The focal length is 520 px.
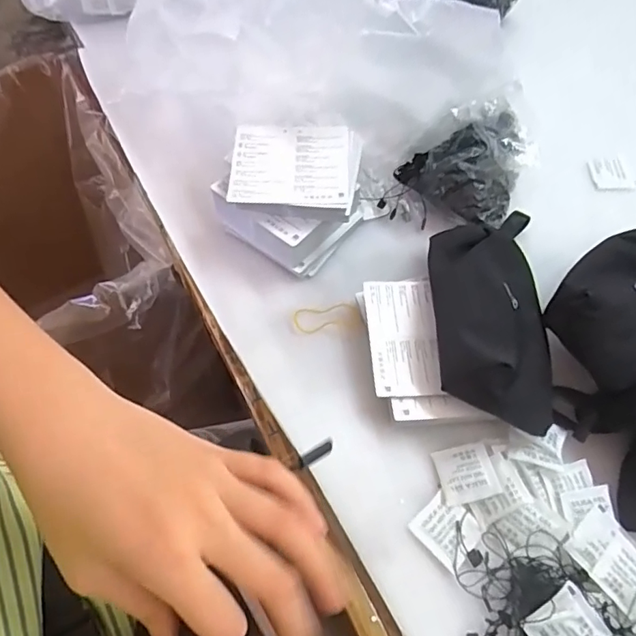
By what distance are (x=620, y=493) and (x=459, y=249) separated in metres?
0.216

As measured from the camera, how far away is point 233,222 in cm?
46.9

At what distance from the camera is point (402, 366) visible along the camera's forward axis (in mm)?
401

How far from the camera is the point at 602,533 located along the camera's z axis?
35.9cm

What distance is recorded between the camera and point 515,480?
37.1 cm

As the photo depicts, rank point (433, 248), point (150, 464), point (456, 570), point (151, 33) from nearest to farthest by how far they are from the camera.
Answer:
1. point (150, 464)
2. point (456, 570)
3. point (433, 248)
4. point (151, 33)

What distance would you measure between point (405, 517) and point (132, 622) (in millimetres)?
186

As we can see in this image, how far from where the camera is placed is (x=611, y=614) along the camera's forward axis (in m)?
0.339

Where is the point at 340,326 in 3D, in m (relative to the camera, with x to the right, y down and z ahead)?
(0.019, 0.007, 0.443)

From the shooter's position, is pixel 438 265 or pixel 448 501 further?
pixel 438 265

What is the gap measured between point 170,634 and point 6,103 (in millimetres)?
911

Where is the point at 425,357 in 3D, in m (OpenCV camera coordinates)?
(0.083, 0.030, 0.404)

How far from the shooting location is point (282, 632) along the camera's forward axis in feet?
0.716

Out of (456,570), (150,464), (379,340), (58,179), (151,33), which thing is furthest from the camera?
(58,179)

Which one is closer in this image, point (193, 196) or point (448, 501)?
point (448, 501)

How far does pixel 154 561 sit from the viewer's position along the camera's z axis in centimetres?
19.6

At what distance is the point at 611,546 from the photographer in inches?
14.04

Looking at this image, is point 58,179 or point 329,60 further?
point 58,179

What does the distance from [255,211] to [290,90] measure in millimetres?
116

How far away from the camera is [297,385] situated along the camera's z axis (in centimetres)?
42.2

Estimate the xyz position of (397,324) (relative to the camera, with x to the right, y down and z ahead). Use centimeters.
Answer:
(6.4, 0.5, 41.7)

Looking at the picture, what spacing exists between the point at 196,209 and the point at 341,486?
0.974 ft

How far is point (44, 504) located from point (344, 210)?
302mm
